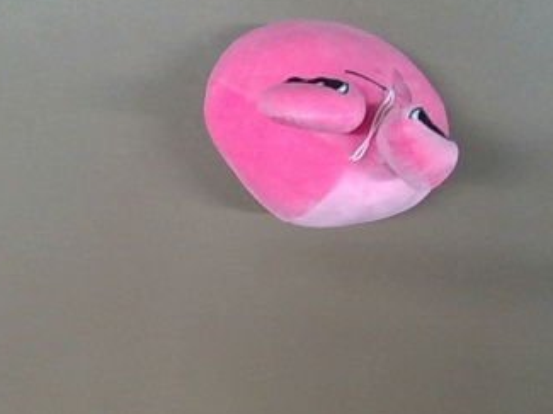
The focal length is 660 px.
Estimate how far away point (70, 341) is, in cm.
64.4
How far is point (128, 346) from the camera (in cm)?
64.1
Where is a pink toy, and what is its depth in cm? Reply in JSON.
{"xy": [322, 115], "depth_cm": 37.8}
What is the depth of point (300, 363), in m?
0.632
